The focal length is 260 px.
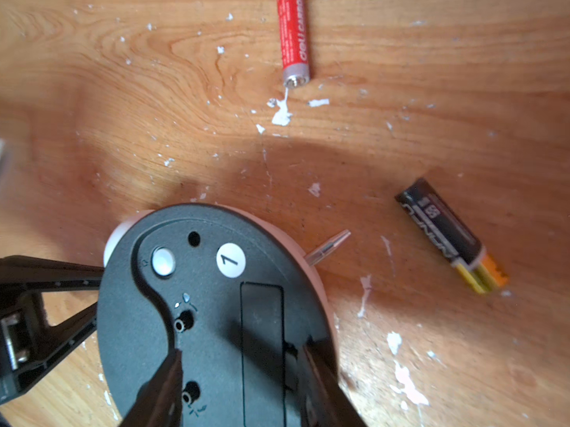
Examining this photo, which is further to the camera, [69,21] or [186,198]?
[69,21]

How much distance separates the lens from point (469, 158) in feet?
0.424

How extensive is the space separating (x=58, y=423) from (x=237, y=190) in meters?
0.276

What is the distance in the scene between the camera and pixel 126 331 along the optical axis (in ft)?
0.367

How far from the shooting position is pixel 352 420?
0.068 metres

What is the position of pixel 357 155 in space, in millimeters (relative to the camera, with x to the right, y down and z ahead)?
(35, -28, 140)

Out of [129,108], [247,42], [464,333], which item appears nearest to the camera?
[464,333]

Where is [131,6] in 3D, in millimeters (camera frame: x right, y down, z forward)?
(-113, -143, 176)

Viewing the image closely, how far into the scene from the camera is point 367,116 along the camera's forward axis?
5.46 inches

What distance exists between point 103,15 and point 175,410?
0.830 feet

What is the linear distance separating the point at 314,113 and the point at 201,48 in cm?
8.6

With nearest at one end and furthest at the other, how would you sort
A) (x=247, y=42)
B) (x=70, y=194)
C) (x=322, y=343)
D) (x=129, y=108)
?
(x=322, y=343) < (x=247, y=42) < (x=129, y=108) < (x=70, y=194)

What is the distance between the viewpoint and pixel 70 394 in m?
0.208

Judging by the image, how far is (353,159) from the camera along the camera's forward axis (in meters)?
0.141

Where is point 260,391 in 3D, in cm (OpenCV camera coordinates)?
(-1.0, 6.4, 10.1)

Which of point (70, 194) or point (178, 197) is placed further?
point (70, 194)

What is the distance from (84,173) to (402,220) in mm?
233

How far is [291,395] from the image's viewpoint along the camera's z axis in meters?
0.099

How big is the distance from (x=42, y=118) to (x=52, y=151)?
3.2 cm

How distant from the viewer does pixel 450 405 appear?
0.134 meters

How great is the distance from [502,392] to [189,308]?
0.138 metres

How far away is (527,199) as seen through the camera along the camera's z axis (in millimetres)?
125

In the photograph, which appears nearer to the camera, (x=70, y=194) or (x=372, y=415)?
(x=372, y=415)
